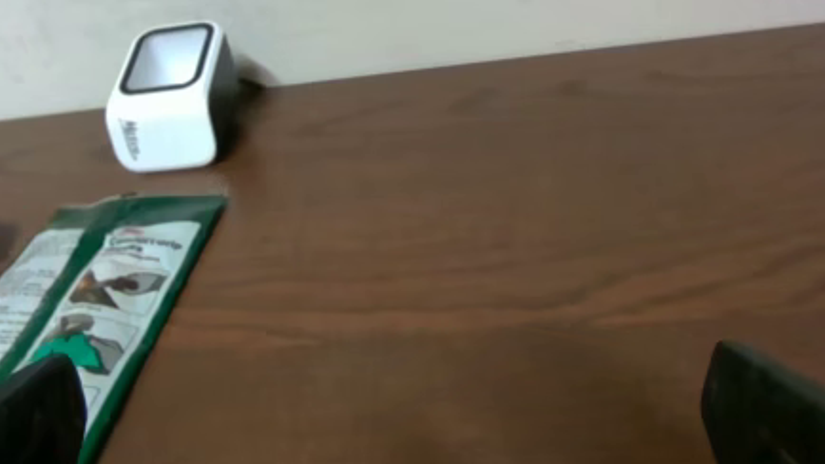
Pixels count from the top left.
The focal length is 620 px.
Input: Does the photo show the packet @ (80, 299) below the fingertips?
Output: no
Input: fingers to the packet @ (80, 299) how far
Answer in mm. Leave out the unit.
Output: 320
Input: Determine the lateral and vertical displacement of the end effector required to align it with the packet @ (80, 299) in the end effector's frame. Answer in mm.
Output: left by 178 and down by 142
